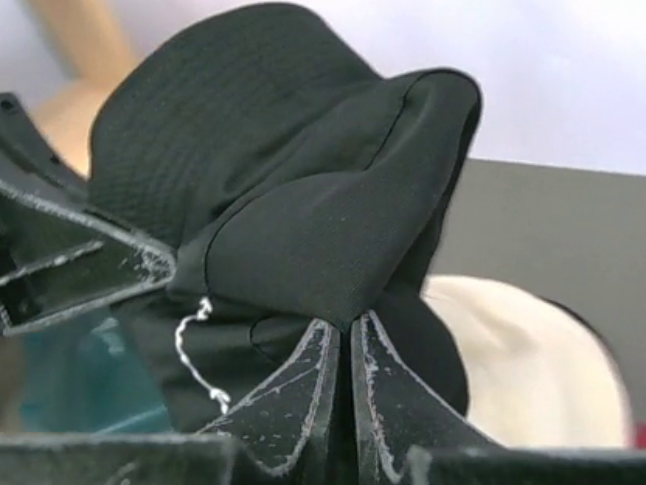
The distance from the camera to the point at (216,403) is 20.8 centimeters.
The point at (493,285) has a depth from the camera of 50.0 centimeters.
Relative to the camera, the point at (567,272) sits at a depth of 71.4 centimeters.
The point at (14,6) lies at roughly 88.3 centimeters from the camera.
The depth of the point at (340,359) is 11.1 centimeters.
